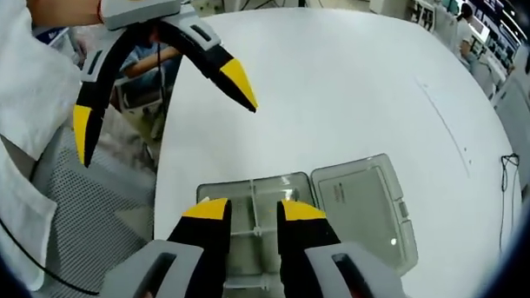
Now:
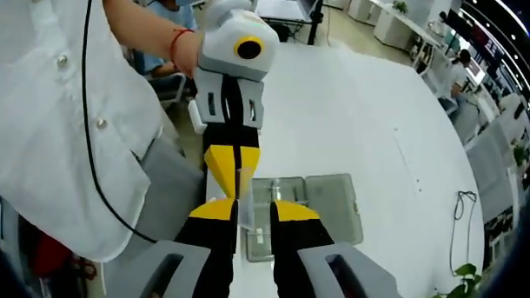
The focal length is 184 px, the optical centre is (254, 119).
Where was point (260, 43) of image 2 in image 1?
moved
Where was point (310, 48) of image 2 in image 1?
[298, 9]
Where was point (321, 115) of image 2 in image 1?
[325, 75]
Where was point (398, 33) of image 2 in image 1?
[394, 5]
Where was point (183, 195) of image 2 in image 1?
[115, 212]
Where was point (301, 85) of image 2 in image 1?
[291, 44]
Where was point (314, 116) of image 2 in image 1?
[316, 78]
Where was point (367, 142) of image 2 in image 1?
[396, 105]
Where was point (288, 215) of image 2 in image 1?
on the gripper
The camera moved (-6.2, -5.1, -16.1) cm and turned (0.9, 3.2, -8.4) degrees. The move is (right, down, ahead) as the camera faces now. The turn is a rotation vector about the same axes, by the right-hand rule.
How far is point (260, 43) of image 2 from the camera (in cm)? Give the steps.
In image 1: it moved, so can't triangulate
Estimated depth ≈ 16.0 cm
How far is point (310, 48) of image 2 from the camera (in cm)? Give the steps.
In image 1: (298, 9)
Lens distortion: too large to triangulate
Estimated depth ≈ 76.6 cm
